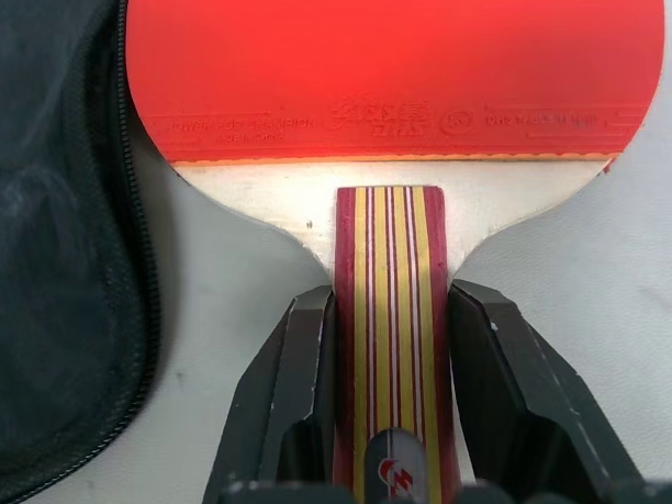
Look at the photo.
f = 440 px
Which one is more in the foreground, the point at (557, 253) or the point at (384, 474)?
the point at (384, 474)
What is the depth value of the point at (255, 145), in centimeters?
10.6 cm
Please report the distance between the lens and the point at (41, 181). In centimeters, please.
11.8 cm
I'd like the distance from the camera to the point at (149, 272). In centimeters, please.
11.3 cm
